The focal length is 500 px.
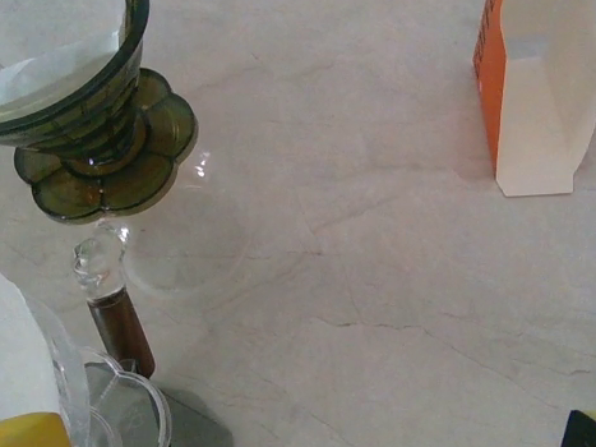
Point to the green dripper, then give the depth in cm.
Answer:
(98, 146), 23.4 cm

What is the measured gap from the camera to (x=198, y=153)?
0.402 metres

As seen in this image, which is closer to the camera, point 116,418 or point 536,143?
point 116,418

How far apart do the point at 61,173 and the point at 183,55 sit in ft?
0.766

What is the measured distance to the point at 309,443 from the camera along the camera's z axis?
286mm

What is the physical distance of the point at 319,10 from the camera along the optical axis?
46.2 centimetres

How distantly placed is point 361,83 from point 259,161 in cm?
10.8

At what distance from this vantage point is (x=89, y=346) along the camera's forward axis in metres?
0.335

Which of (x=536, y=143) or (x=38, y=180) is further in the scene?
(x=536, y=143)

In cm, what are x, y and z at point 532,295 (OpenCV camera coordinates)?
(14.8, 4.6, 31.0)

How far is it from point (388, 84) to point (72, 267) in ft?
0.923

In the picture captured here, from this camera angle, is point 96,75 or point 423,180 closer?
point 96,75

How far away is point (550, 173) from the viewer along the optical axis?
0.347 meters

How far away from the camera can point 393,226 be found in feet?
1.139

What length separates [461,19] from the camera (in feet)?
1.421

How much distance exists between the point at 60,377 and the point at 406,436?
8.08 inches

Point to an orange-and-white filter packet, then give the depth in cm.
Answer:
(544, 82), 38.7 cm

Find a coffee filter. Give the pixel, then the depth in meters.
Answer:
(9, 5), 0.214 meters

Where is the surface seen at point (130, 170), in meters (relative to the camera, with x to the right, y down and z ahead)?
(-0.085, -0.027, 0.257)

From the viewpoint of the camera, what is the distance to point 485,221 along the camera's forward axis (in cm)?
33.9
